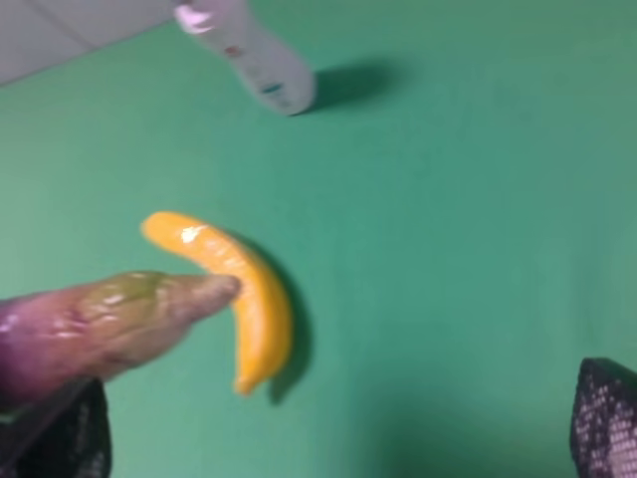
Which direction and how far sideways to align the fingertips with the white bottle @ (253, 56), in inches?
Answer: left: 1.9 inches
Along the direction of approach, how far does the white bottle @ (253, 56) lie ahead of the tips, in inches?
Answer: 14.3 inches
